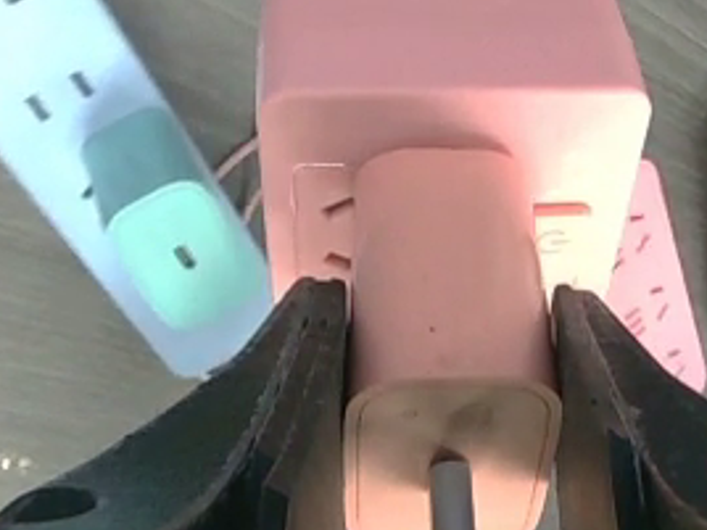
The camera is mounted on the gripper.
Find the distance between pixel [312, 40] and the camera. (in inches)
6.0 in
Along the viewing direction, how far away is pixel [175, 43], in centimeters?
30.9 cm
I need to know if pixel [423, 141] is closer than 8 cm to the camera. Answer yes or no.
No
